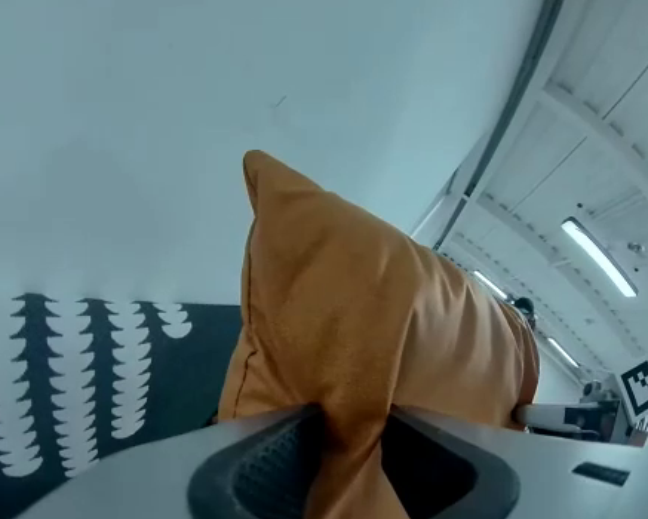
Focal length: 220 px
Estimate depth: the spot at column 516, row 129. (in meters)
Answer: 1.417 m
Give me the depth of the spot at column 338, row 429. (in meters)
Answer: 0.091 m
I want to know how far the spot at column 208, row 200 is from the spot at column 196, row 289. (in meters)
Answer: 0.139 m
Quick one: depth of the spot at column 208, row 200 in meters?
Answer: 0.257 m
